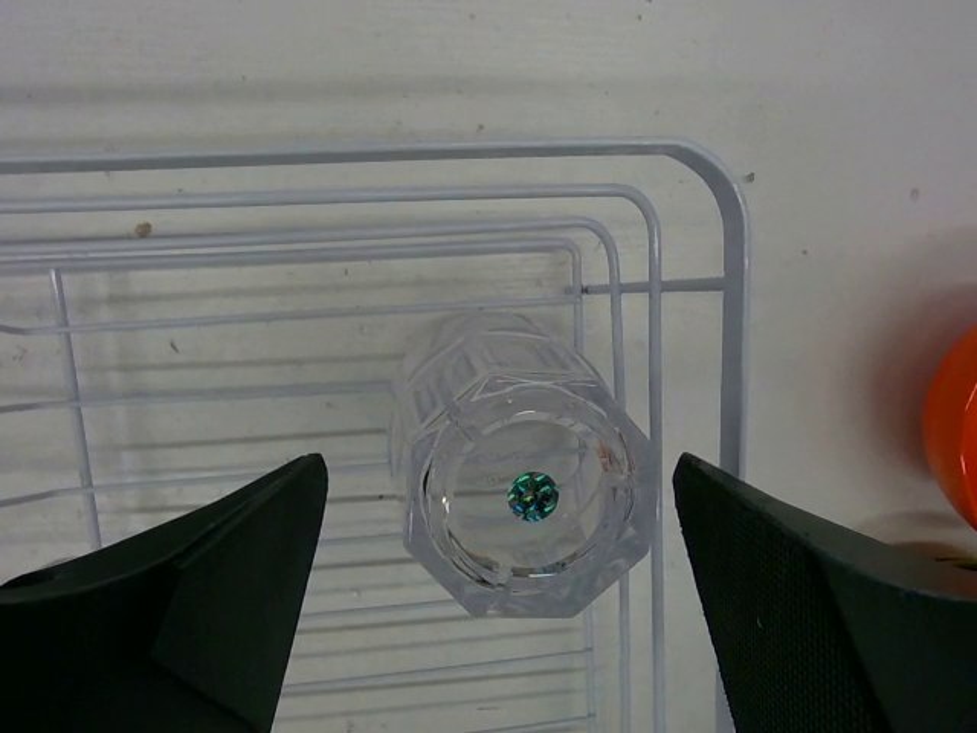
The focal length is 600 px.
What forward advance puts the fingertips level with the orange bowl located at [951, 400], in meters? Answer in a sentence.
In the pointing direction, the distance still to close between the jaws and the orange bowl located at [951, 400] is 0.053m.
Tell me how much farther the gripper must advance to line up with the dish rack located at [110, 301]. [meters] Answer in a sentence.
The approach-axis offset between the TCP and the dish rack located at [110, 301] is 0.089m.
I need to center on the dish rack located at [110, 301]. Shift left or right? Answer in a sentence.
The dish rack located at [110, 301] is positioned to the gripper's left.
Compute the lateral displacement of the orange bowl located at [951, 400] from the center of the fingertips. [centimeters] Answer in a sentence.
Taken left-right from the claw, the orange bowl located at [951, 400] is located 17.0cm right.
